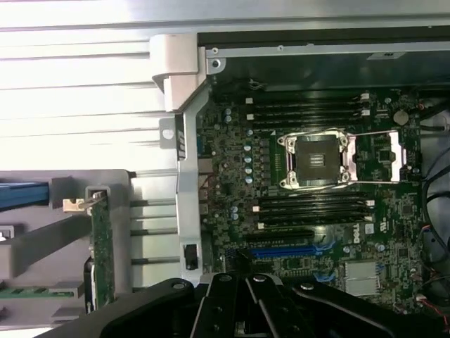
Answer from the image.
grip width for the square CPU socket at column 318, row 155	5.9 cm.
